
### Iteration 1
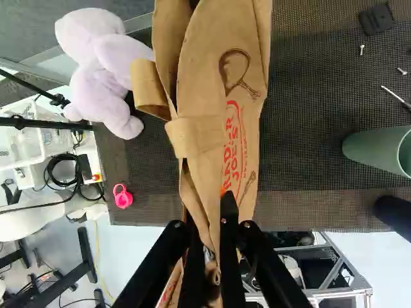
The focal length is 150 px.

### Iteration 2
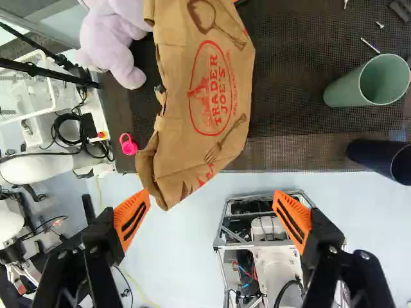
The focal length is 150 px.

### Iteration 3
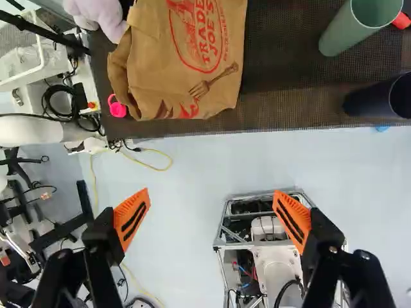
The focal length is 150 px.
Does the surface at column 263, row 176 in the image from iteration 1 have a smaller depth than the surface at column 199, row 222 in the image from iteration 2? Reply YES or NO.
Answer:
YES
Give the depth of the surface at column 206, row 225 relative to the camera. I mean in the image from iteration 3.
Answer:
roughly 141.1cm
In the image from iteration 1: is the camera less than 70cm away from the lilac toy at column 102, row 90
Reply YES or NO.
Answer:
YES
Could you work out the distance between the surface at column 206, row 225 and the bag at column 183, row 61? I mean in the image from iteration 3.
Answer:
roughly 136.5cm
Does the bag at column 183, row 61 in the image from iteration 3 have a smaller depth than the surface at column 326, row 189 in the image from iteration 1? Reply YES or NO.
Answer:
YES
